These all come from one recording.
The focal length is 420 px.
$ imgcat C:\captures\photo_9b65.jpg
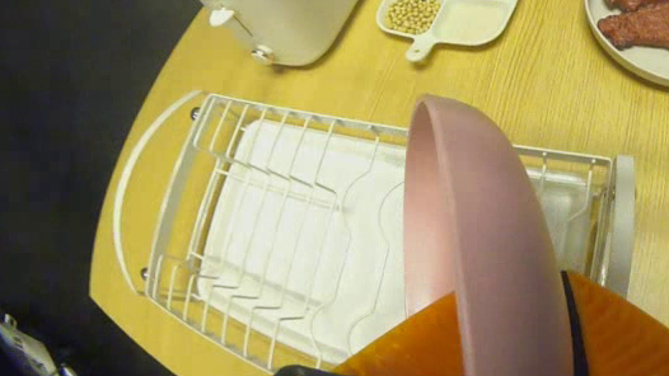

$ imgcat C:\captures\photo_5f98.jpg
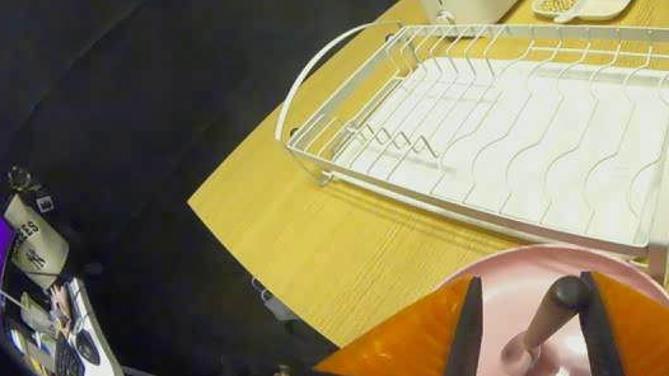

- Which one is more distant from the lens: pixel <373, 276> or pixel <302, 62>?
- Pixel <302, 62>
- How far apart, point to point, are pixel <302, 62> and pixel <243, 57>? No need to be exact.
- 0.18 m
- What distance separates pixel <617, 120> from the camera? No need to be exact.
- 0.31 m
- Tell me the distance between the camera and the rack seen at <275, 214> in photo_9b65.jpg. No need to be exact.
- 0.43 m
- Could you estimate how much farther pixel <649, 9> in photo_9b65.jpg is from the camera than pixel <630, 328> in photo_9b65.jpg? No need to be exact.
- 0.19 m
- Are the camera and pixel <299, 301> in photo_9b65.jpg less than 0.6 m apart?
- Yes
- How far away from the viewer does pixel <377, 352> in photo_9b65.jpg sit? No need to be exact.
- 0.10 m
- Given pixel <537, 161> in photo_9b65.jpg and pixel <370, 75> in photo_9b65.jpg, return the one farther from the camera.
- Pixel <370, 75> in photo_9b65.jpg
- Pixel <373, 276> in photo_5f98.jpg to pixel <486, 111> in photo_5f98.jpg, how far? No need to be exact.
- 0.23 m
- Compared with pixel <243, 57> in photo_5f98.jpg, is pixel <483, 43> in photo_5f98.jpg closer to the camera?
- Yes
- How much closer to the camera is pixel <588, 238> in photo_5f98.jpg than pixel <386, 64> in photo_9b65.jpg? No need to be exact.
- 0.20 m
